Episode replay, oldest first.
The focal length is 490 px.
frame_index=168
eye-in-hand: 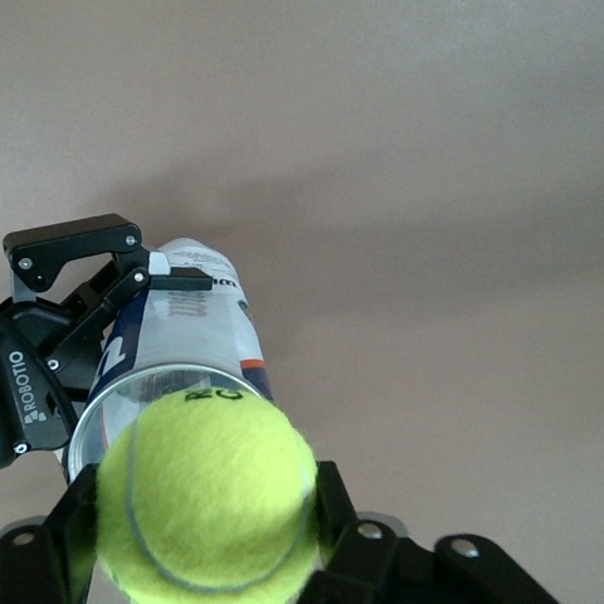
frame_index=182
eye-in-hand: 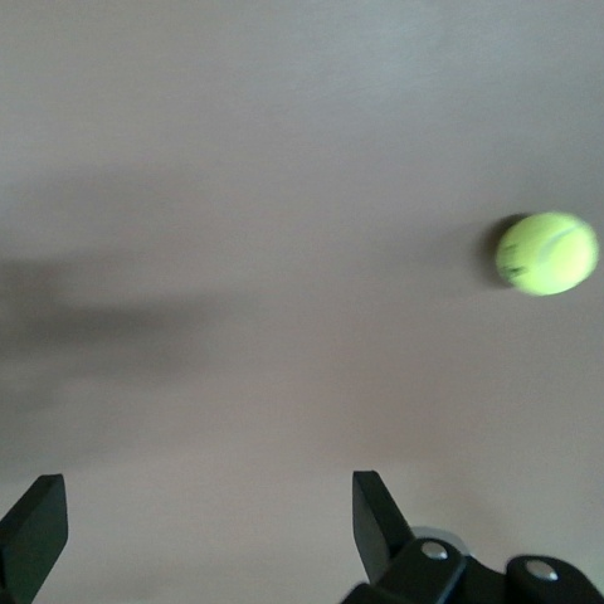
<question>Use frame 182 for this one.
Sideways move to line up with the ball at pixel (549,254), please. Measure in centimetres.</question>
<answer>25.9 cm to the right.</answer>
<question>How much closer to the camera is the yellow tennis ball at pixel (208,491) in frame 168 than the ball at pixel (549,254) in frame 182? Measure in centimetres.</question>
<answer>26.4 cm.</answer>
